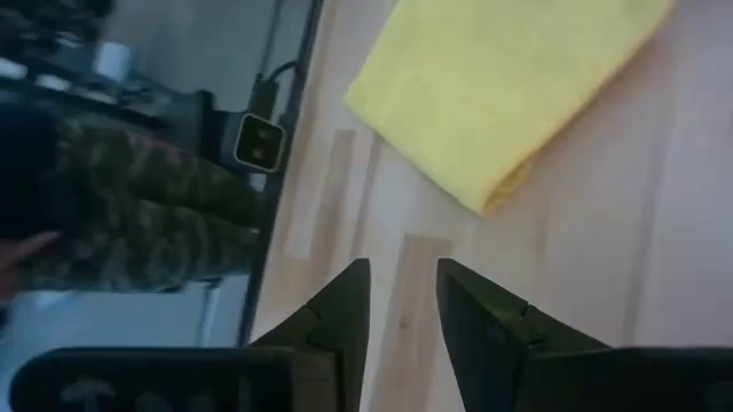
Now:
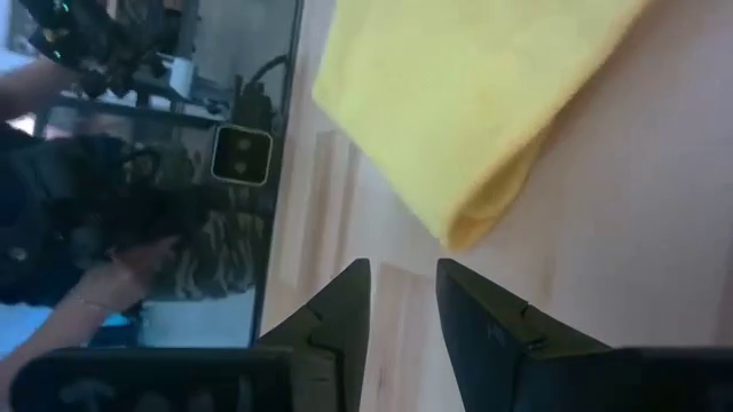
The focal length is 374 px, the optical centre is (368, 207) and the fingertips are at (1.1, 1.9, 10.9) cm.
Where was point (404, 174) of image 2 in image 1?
[440, 164]
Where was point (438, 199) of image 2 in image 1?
[478, 180]
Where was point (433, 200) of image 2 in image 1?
[474, 181]
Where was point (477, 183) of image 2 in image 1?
[510, 169]
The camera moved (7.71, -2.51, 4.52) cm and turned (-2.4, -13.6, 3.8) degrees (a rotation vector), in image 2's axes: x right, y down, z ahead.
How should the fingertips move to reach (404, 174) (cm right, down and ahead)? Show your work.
In image 1: (440, 164)
Lens distortion: small
With the camera's turn undone = (440, 164) rotated by (2.4, 13.6, -3.8) degrees = (535, 136)
Shift in x = 535 - 404 = 131 px
Pixels from centre = 535 - 368 = 167 px
Depth = (focal length * move right - pixels from centre * move ahead) / shift = (374 * 7.71 - 167 * 4.52) / 131 = (2883.54 - 754.84) / 131 = 2128.7 / 131 = 16.2 cm
Right of the camera = (x - centre x) * depth / focal length = (404 - 368) * 16.2 / 374 = 1.6 cm
Down from the camera = (y - centre y) * depth / focal length = (174 - 207) * 16.2 / 374 = -1.4 cm
From the fingertips = (right, down, depth) - fingertips = (1.6, -1.4, 16.2) - (1.1, 1.9, 10.9) = (0.5, -3.3, 5.3) cm
Between the fingers? no
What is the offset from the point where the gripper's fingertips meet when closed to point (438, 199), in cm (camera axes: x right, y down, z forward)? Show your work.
In image 1: (478, 180)
Lens distortion: small
With the camera's turn undone = (478, 180) rotated by (2.4, 13.6, -3.8) degrees = (582, 149)
Shift in x = 582 - 438 = 144 px
Pixels from centre = 582 - 368 = 214 px
Depth = (focal length * move right - pixels from centre * move ahead) / shift = (374 * 7.71 - 214 * 4.52) / 144 = (2883.54 - 967.28) / 144 = 1916.26 / 144 = 13.3 cm
Right of the camera = (x - centre x) * depth / focal length = (438 - 368) * 13.3 / 374 = 2.5 cm
Down from the camera = (y - centre y) * depth / focal length = (199 - 207) * 13.3 / 374 = -0.3 cm
From the fingertips = (right, down, depth) - fingertips = (2.5, -0.3, 13.3) - (1.1, 1.9, 10.9) = (1.4, -2.2, 2.4) cm
Between the fingers? no
